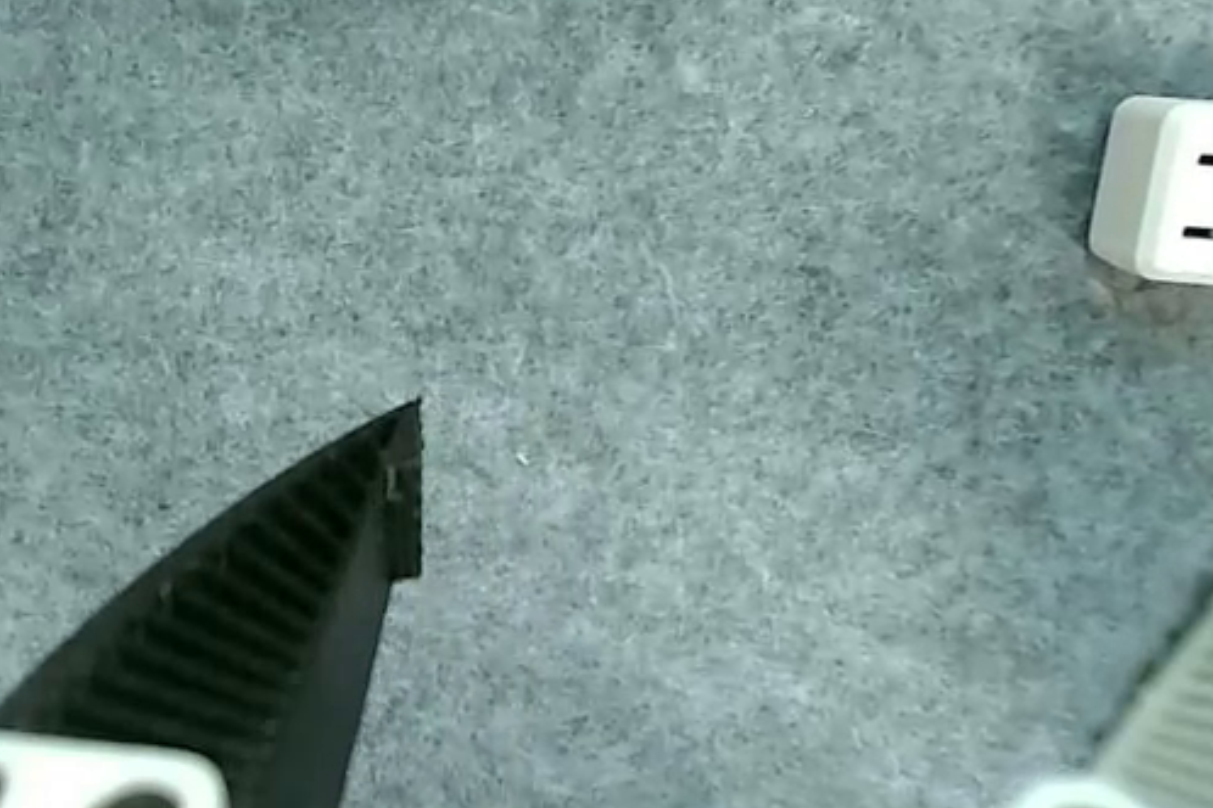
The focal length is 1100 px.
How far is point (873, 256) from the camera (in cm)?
20.5
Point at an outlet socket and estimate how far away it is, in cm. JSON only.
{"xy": [1177, 188], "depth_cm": 17.7}
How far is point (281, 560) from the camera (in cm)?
10.6
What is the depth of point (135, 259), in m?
0.227
